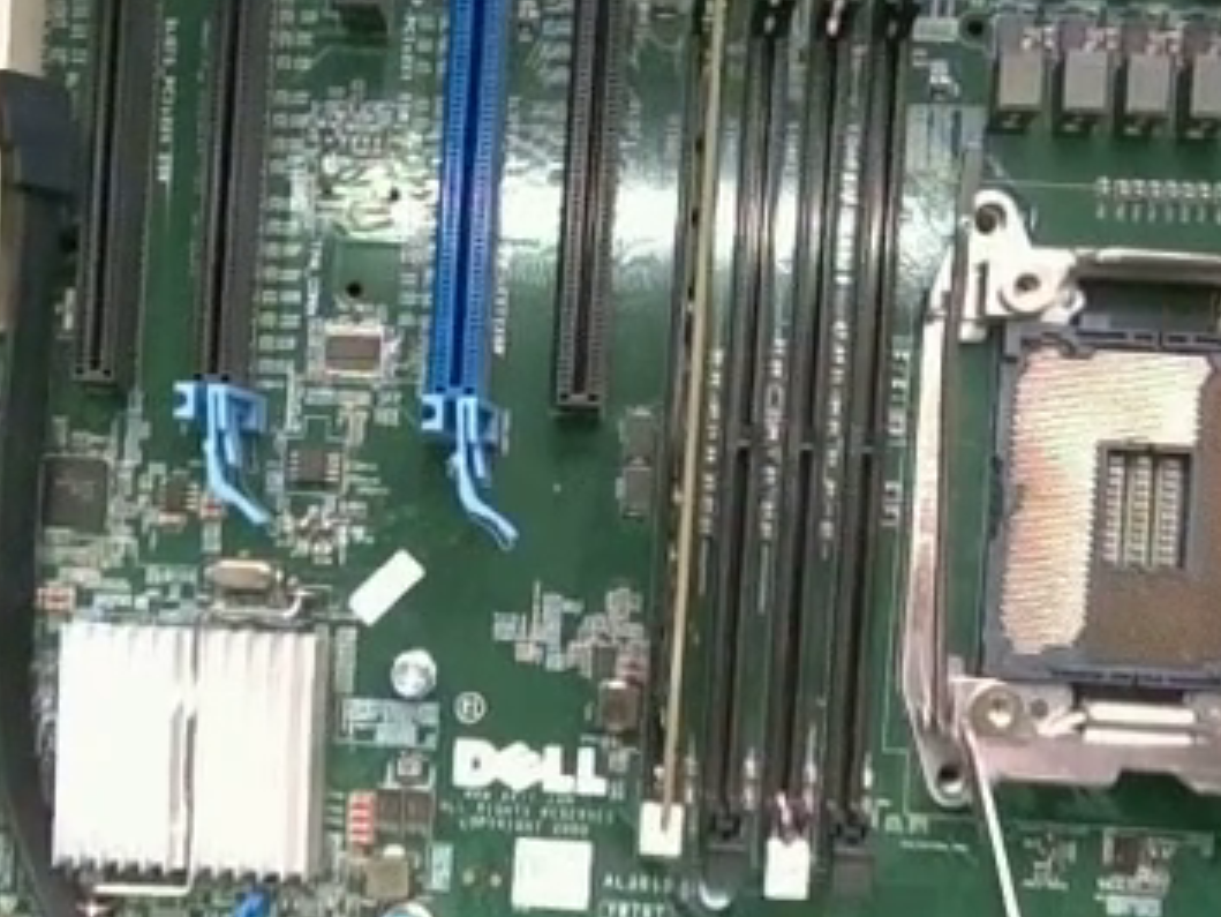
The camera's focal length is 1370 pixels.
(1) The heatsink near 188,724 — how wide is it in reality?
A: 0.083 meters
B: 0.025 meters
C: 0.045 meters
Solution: C
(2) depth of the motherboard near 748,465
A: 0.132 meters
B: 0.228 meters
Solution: B
